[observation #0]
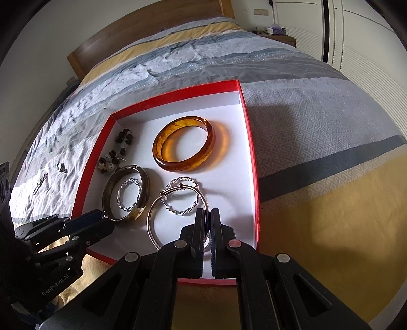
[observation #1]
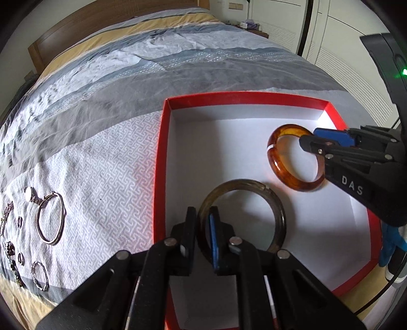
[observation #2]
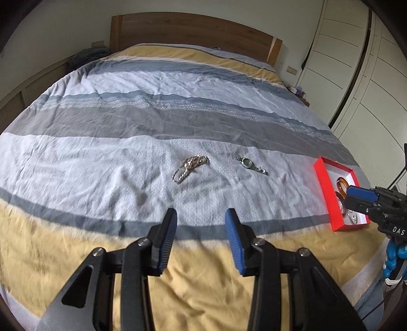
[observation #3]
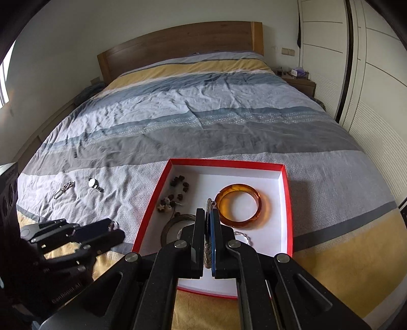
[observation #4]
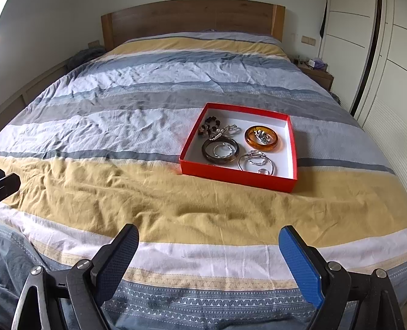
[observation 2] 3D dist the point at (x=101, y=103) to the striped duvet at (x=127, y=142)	24.7 centimeters
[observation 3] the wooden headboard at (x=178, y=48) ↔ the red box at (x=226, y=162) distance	159.9 centimeters
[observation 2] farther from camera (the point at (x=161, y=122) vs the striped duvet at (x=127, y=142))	the point at (x=161, y=122)
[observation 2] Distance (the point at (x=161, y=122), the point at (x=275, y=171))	28.4 centimeters
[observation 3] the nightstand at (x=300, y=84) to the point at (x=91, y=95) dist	226.8 centimeters
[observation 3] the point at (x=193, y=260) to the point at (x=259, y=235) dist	17.4 centimeters
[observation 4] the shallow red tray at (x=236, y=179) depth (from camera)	30.7 centimeters
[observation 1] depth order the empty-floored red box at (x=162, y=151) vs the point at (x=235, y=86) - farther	the point at (x=235, y=86)
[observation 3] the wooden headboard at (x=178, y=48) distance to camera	120.3 centimeters
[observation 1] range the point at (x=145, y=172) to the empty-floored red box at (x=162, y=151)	3.3 centimeters
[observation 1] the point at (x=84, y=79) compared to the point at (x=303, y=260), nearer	the point at (x=303, y=260)
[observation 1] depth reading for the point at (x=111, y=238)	10.8 centimeters
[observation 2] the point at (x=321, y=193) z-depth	30.2 centimeters
